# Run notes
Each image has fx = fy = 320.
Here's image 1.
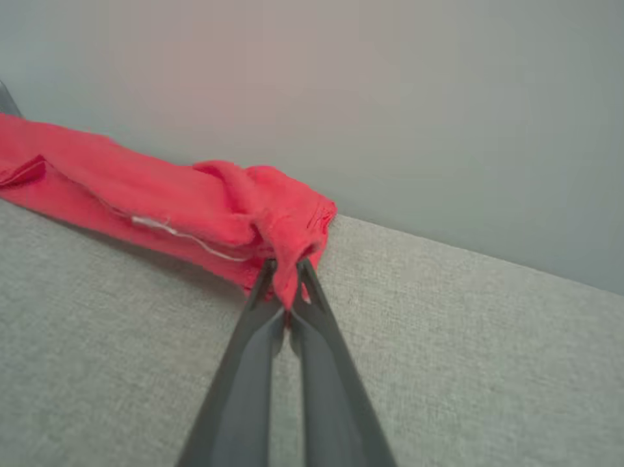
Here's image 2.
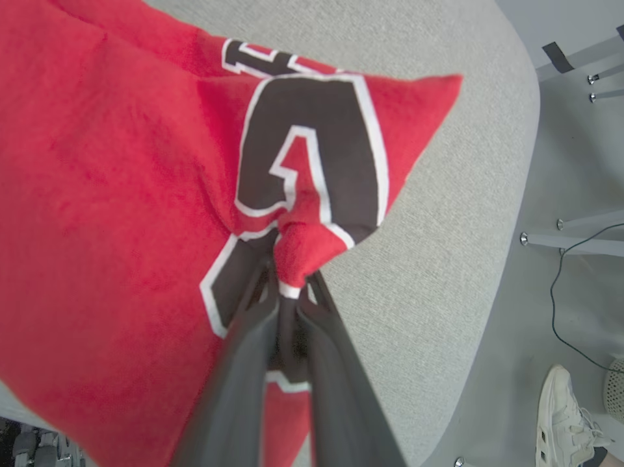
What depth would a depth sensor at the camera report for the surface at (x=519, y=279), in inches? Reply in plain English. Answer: The surface at (x=519, y=279) appears at a camera distance of 44.0 inches.
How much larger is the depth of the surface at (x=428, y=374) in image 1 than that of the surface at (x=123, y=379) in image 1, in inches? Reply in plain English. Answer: The distance from the camera to the surface at (x=428, y=374) in image 1 exceeds that to the surface at (x=123, y=379) in image 1 by 1.3 inches.
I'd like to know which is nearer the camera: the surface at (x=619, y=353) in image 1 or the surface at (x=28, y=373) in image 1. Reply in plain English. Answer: Of the surface at (x=619, y=353) in image 1 and the surface at (x=28, y=373) in image 1, the lower depth value goes to the surface at (x=28, y=373) in image 1.
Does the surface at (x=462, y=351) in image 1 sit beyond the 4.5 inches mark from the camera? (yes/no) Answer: Yes.
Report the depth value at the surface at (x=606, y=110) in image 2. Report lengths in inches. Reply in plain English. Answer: The surface at (x=606, y=110) in image 2 is at a depth of 55.0 inches.
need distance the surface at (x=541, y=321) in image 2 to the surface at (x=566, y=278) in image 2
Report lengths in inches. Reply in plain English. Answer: Straight-line distance, the surface at (x=541, y=321) in image 2 to the surface at (x=566, y=278) in image 2: 7.9 inches.
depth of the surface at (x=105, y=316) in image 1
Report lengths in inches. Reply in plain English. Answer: Along the camera's viewing axis, the surface at (x=105, y=316) in image 1 is 5.4 inches out.
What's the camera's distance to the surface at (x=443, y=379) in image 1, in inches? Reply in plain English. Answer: The surface at (x=443, y=379) in image 1 sits 6.1 inches from the camera.
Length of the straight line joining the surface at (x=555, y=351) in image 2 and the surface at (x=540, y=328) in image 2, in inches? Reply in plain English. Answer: In the real scene, the surface at (x=555, y=351) in image 2 and the surface at (x=540, y=328) in image 2 are separated by 5.1 inches, point to point.
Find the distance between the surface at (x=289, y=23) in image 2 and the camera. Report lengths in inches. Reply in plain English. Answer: Measured from the camera, the surface at (x=289, y=23) in image 2 is 7.8 inches away.
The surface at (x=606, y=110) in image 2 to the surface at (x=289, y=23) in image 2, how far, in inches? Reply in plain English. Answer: The 3D distance between the surface at (x=606, y=110) in image 2 and the surface at (x=289, y=23) in image 2 comes to 69.0 inches.
